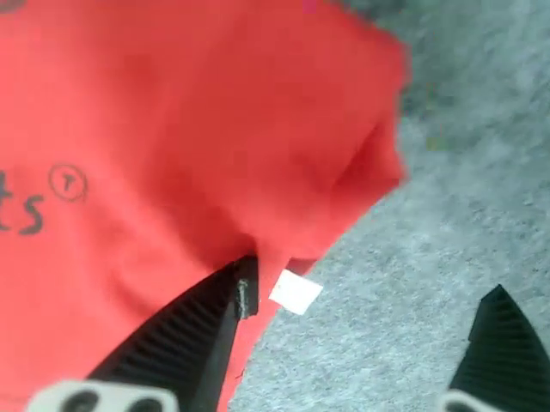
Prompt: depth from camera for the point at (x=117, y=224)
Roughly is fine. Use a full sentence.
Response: From the lens, the point at (x=117, y=224) is about 13 centimeters away.

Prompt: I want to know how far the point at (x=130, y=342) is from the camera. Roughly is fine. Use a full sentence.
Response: Looking through the camera, the point at (x=130, y=342) is about 9 centimeters away.

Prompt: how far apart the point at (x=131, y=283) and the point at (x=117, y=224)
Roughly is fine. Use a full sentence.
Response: The actual distance between the point at (x=131, y=283) and the point at (x=117, y=224) is close to 2 centimeters.

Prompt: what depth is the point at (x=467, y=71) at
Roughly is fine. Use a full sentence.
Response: The estimated depth of the point at (x=467, y=71) from the camera is 12 centimeters.

